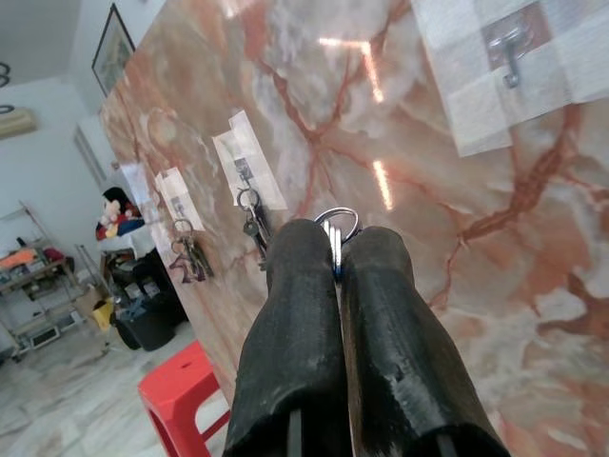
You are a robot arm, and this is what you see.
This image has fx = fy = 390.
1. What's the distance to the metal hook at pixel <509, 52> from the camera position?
8.4 inches.
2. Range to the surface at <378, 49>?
10.7 inches.
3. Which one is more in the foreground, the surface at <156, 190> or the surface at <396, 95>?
The surface at <396, 95>.
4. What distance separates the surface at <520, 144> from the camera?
9.0 inches.
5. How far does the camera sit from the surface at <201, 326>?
30.8 inches.
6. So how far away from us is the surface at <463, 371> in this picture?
2.5 inches.
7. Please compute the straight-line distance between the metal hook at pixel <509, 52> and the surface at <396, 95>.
3.1 inches.
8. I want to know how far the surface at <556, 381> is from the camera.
10.7 inches.
